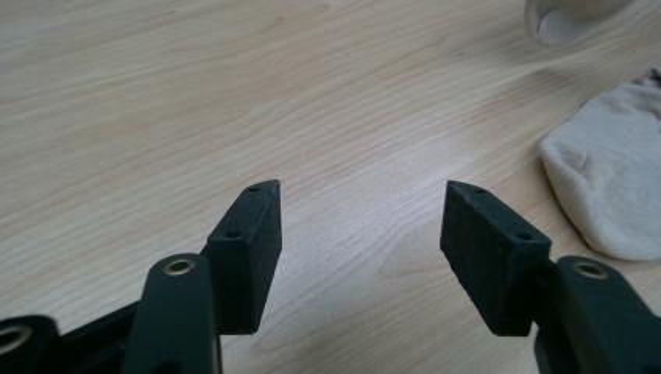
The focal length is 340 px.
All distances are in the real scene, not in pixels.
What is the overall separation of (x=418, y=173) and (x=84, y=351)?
0.157m

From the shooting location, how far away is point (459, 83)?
0.742 feet

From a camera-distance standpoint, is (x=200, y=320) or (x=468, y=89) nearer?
(x=200, y=320)

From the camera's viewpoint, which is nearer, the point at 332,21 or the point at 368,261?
the point at 368,261

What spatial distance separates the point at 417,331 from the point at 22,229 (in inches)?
7.59

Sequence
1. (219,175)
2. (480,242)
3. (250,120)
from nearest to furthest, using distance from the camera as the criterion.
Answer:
(480,242), (219,175), (250,120)

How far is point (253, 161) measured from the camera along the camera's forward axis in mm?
190

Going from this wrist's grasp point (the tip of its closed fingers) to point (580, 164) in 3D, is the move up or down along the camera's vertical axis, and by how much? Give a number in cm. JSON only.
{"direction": "up", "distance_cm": 2.0}

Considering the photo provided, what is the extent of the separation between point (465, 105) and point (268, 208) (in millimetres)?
171

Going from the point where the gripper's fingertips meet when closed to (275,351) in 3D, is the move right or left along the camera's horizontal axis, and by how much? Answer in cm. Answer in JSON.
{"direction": "left", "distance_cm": 3.2}

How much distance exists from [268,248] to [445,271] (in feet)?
0.311

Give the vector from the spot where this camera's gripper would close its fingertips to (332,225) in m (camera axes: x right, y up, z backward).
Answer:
(-0.009, -0.011, -0.052)

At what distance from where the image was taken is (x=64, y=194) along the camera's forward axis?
0.584ft

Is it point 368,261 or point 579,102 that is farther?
point 579,102

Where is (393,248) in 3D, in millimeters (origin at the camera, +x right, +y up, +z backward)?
(29, -29, -158)

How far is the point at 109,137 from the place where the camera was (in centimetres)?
20.2

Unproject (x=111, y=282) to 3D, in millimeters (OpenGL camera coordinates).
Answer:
(-98, -43, -150)

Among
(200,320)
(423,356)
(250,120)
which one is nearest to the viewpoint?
(200,320)

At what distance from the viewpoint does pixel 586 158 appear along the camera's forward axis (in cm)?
18.2

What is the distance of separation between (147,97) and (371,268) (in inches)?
7.25

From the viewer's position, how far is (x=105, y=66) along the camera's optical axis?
0.244 meters

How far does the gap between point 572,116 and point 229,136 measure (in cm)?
20.6

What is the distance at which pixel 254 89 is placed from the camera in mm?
226

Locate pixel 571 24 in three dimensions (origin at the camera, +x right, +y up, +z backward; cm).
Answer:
(16.1, 11.0, -22.5)

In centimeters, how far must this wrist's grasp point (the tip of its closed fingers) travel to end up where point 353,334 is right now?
5.7

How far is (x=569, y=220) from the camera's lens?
0.164 m

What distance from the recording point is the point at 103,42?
0.858 feet
